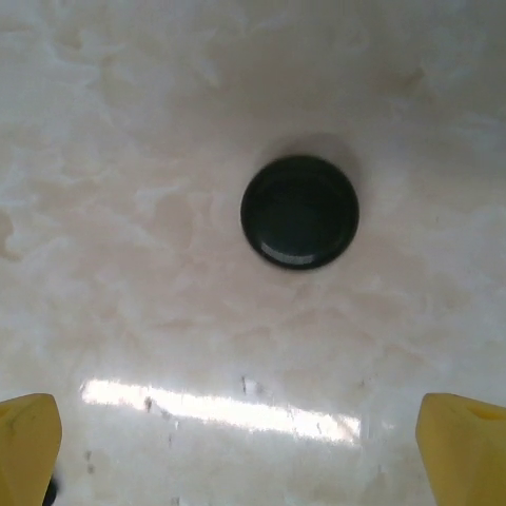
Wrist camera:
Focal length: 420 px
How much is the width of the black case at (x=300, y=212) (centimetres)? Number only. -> 4.8
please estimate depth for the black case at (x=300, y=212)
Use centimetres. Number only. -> 16.8
